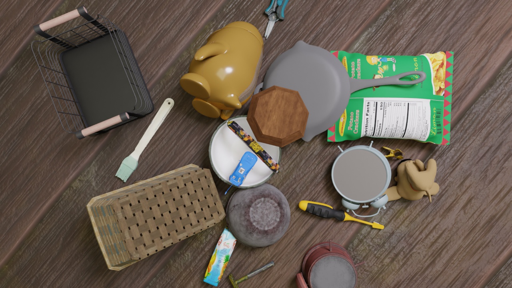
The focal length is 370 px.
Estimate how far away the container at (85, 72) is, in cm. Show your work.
Edges: (65, 13), (111, 128)
Physical size ≈ 26.5 cm
Apparent size = √((111 − 65)² + (128 − 13)²) = 124 px
Distance from the camera = focal length × physical size / apparent size = 370 × 26.5 / 124 = 79.1 cm
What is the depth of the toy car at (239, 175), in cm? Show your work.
Edges: (253, 153), (225, 194)
Physical size ≈ 10.1 cm
Apparent size = √((253 − 225)² + (194 − 153)²) = 50 px
Distance from the camera = focal length × physical size / apparent size = 370 × 10.1 / 50 = 74.7 cm
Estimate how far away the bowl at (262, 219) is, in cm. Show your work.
Edges: (226, 215), (290, 215)
Physical size ≈ 13.7 cm
Apparent size = 290 − 226 = 64 px
Distance from the camera = focal length × physical size / apparent size = 370 × 13.7 / 64 = 79.2 cm
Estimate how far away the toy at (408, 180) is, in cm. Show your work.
Edges: (384, 191), (438, 191)
Physical size ≈ 11.4 cm
Apparent size = 438 − 384 = 54 px
Distance from the camera = focal length × physical size / apparent size = 370 × 11.4 / 54 = 78.1 cm
